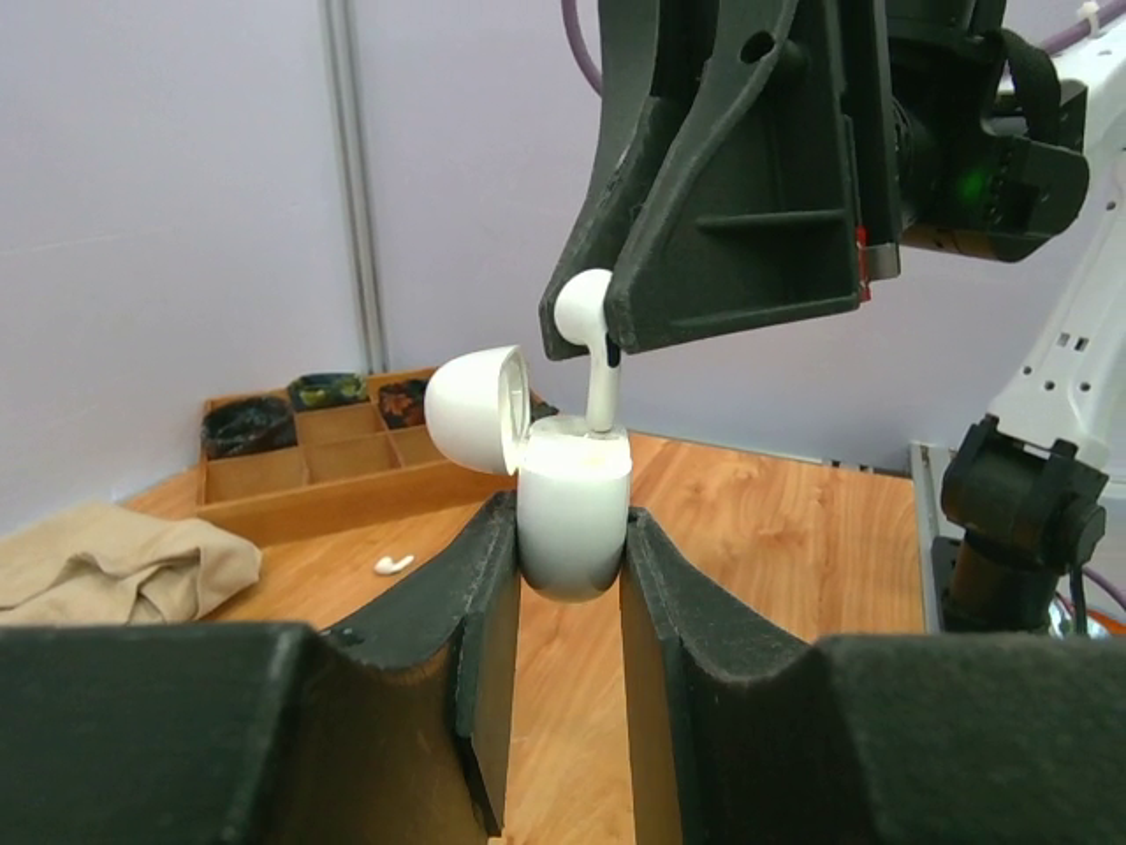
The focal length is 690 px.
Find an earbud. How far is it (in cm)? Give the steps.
Location: (581, 307)
Edge pixels: (580, 273), (598, 432)
Apparent size = √((598 - 580)² + (432 - 273)²) = 160 px
Actual size ≈ 3.2 cm
Depth = focal length · actual size / apparent size = 690 · 3.2 / 160 = 13.8 cm
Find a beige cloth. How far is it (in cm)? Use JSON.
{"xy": [95, 564], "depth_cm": 48.1}
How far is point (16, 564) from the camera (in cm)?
51.9
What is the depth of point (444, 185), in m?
0.880
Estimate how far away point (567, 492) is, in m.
0.114
